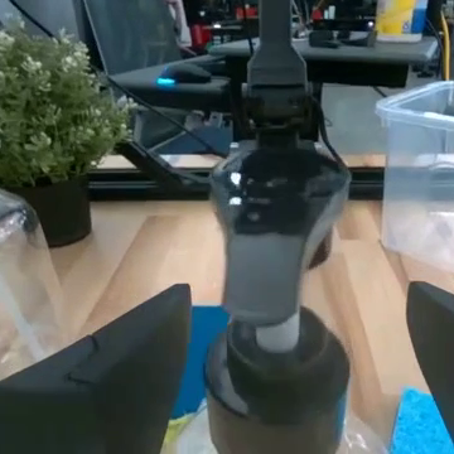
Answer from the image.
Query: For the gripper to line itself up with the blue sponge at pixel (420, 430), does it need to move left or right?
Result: right
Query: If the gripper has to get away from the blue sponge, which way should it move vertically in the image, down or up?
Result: up
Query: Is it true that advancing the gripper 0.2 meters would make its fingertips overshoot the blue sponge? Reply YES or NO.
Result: YES.
